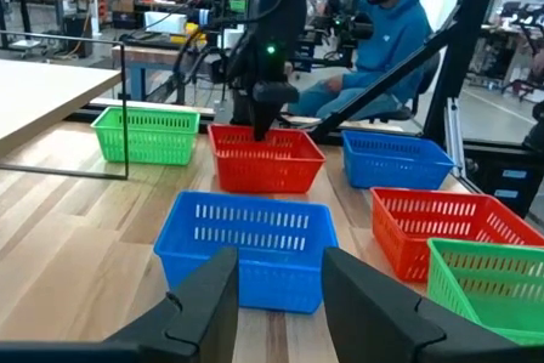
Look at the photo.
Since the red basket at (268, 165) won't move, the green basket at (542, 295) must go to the left in the image to meet it.
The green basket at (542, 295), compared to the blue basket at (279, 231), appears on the right side in the image.
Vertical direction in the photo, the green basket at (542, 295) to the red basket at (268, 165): up.
